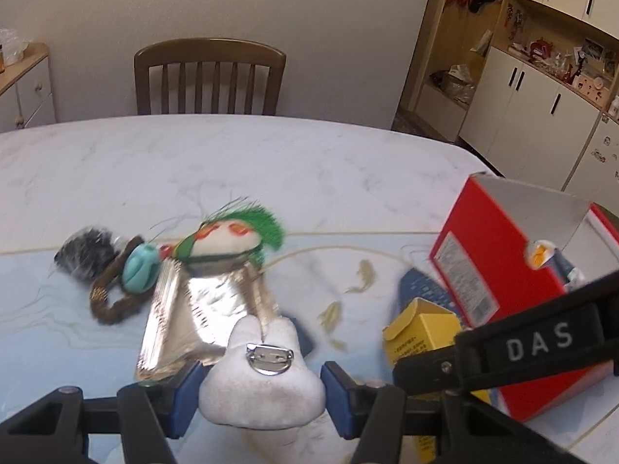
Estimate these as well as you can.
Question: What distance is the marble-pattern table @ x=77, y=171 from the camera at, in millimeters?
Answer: 400

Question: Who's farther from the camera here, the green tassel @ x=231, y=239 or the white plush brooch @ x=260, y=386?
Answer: green tassel

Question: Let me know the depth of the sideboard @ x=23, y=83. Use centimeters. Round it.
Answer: 68

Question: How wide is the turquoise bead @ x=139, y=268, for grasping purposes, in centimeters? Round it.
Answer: 3

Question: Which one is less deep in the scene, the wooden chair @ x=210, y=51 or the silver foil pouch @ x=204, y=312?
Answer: silver foil pouch

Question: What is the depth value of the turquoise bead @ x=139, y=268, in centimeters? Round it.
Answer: 25

